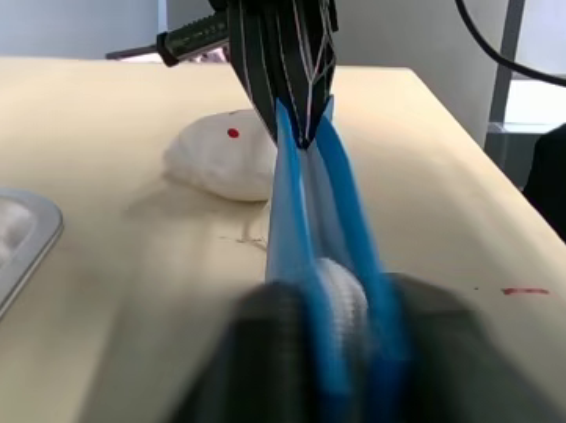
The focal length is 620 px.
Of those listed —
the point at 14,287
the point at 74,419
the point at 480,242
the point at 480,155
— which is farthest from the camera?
the point at 480,155

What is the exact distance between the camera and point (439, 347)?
0.074 metres

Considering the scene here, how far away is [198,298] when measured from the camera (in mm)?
248

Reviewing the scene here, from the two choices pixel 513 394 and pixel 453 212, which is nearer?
pixel 513 394

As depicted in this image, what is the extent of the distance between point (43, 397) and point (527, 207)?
26.9 centimetres

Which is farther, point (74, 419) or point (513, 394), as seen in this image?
point (74, 419)

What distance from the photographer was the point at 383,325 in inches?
3.15

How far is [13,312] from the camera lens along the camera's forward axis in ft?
0.771

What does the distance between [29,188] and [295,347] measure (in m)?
0.317

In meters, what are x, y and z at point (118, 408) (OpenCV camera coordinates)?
(-0.051, 0.060, 0.187)

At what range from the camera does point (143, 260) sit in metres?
0.276

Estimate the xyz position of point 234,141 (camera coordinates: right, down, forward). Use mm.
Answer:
(-25, -36, 323)

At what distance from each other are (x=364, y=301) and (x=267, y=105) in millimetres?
130

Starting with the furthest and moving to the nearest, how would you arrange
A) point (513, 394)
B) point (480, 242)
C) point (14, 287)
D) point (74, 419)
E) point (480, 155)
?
point (480, 155), point (480, 242), point (14, 287), point (74, 419), point (513, 394)

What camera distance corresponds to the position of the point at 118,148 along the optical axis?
0.419 meters

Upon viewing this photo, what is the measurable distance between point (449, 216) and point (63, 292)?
0.645 ft

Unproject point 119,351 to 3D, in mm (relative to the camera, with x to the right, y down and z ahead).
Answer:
(-57, 49, 214)

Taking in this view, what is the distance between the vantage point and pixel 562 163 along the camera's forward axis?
35.18 inches

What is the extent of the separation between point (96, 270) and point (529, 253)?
20.0cm

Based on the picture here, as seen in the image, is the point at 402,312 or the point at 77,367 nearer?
the point at 402,312

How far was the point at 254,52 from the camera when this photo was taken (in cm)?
21.8

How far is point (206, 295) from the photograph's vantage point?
249 millimetres

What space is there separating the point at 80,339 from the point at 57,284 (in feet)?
0.143
